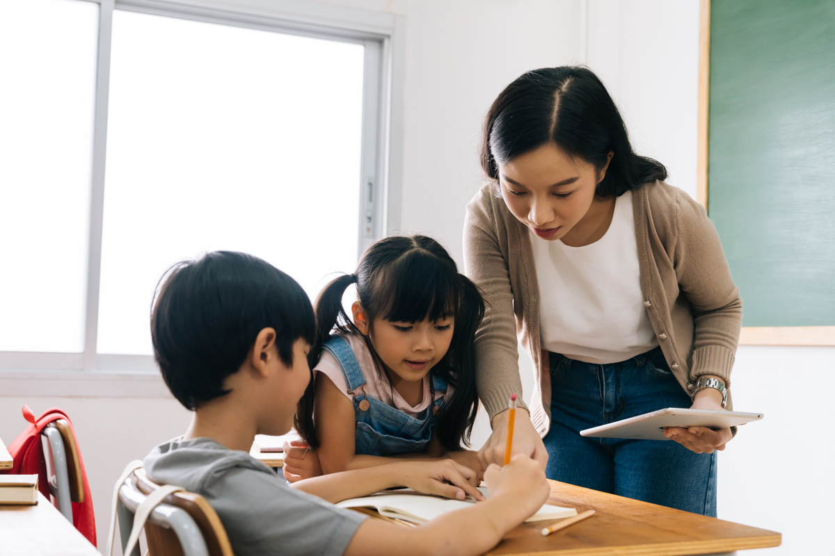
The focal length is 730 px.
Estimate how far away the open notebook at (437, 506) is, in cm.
95.1
